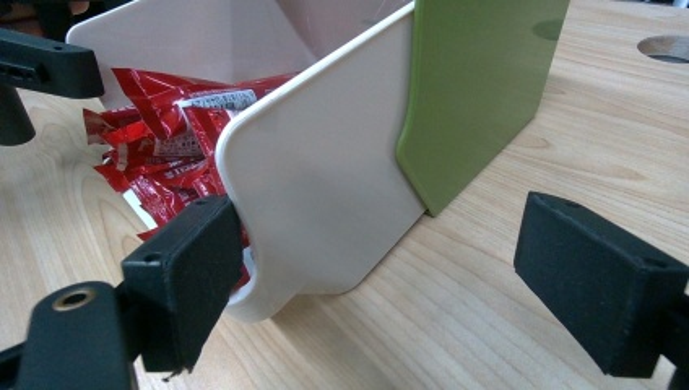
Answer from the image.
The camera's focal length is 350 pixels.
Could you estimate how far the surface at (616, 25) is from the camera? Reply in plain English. Roughly 32 cm.
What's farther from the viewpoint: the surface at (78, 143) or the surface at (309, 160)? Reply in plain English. The surface at (78, 143) is further away.
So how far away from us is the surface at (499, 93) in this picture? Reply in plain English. Around 18 cm.
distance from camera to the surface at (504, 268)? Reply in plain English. I'd estimate 17 cm.
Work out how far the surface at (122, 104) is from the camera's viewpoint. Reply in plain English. I'd say 17 cm.
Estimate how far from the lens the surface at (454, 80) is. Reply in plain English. Around 14 cm.
